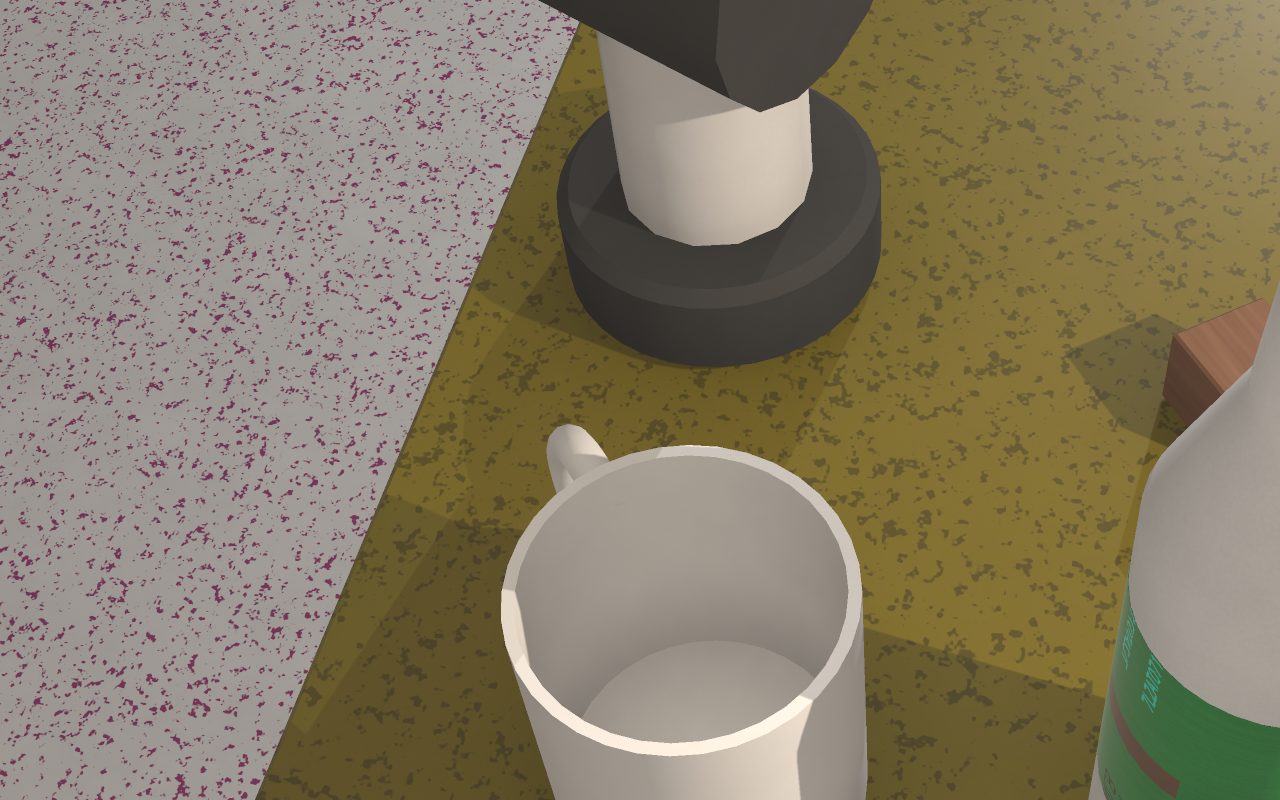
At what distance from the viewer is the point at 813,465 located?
21.51 inches

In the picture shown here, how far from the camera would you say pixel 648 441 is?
0.558 meters

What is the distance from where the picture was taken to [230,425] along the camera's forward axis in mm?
1622

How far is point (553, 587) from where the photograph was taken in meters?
0.453

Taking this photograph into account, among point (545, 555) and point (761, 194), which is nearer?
point (545, 555)

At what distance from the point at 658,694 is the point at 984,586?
94 mm

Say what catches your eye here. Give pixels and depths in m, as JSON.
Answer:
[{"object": "mug", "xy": [688, 629], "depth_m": 0.505}]

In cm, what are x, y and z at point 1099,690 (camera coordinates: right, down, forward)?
(11.9, 7.5, 49.3)

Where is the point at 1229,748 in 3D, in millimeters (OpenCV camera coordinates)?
(115, 68, 370)

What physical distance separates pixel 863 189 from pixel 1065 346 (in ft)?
0.249

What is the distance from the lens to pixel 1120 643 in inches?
15.48

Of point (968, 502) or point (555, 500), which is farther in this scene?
point (968, 502)

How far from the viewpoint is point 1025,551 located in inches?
20.52

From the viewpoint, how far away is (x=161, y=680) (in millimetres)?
1474

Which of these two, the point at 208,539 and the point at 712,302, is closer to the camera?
the point at 712,302

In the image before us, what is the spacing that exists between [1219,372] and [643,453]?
0.173 meters

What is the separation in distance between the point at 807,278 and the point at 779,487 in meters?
0.123

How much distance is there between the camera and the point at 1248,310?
1.729 ft
